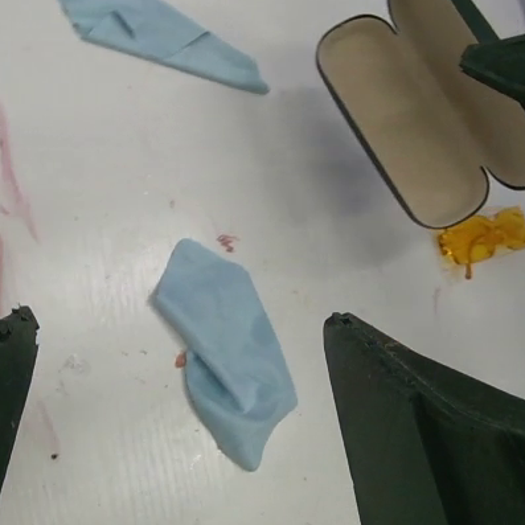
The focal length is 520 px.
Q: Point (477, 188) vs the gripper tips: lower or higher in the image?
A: In the image, point (477, 188) appears higher than the gripper tips.
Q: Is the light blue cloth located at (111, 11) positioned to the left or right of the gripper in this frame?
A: The light blue cloth located at (111, 11)? left.
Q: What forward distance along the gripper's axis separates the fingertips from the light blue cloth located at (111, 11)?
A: 11.5 inches along the approach axis.
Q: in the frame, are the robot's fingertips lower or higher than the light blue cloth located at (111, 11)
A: In the frame, the robot's fingertips appear lower than the light blue cloth located at (111, 11).
